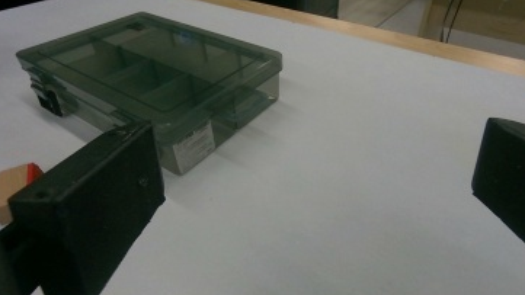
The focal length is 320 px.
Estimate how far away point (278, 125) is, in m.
0.28
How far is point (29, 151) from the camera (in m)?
0.24
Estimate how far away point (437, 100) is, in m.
0.31
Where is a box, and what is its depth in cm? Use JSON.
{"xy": [146, 71], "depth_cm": 27.6}
